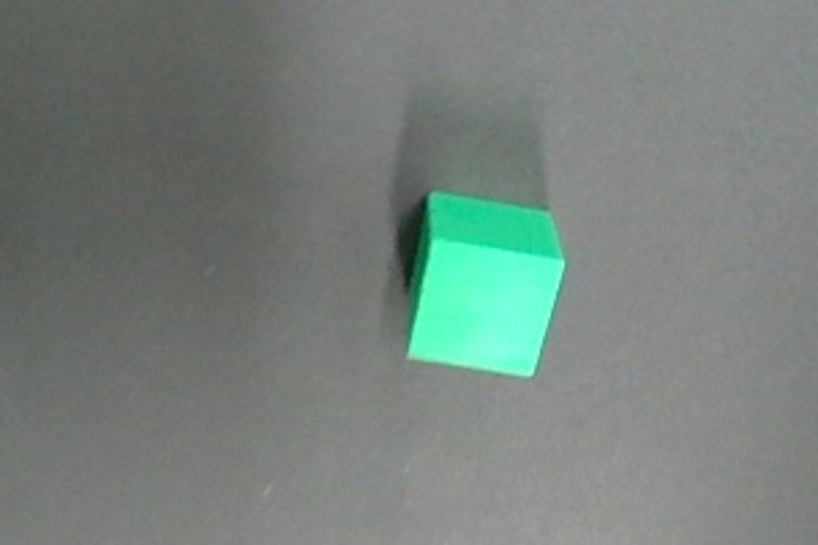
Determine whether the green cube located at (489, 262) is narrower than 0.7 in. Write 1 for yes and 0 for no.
0
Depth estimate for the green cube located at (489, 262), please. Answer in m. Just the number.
0.265
